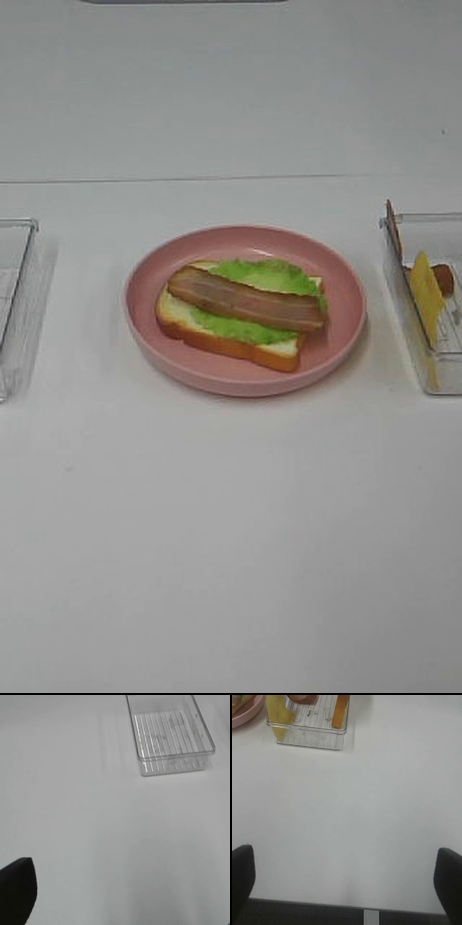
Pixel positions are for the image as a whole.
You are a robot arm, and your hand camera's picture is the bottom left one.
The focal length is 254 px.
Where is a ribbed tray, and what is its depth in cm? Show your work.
Location: (172, 734)
Endpoints: (134, 737), (205, 724)
Apparent size = sqrt((205 - 134)**2 + (737 - 724)**2) = 72 px
Real size ~ 13.9 cm
Distance = focal length * real size / apparent size = 254 * 13.9 / 72 = 49.0 cm
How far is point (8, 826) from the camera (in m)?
0.40
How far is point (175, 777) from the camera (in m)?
0.46
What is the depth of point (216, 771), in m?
0.46
